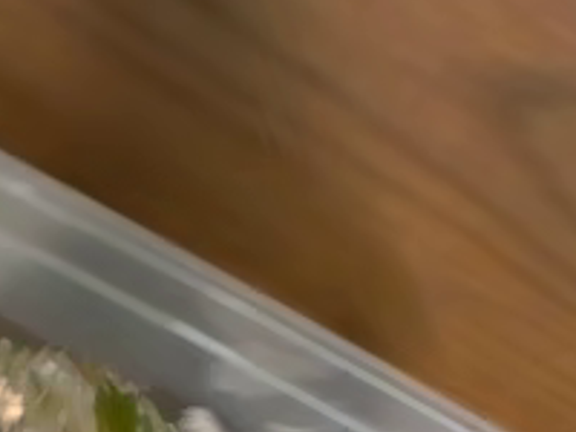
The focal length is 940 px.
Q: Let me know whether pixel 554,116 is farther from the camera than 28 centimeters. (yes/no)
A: yes
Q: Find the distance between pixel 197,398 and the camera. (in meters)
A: 0.281 meters
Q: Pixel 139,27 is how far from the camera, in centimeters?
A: 33.6 centimeters
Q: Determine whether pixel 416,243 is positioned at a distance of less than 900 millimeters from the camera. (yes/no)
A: yes
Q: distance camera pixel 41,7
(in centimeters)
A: 32.4 centimeters
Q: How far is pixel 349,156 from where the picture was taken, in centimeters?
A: 35.3 centimeters
